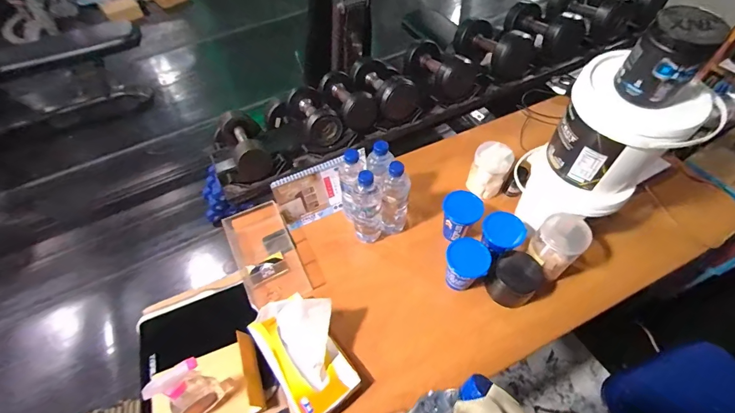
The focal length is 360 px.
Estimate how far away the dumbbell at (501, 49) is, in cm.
121.2
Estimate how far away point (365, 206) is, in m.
0.791
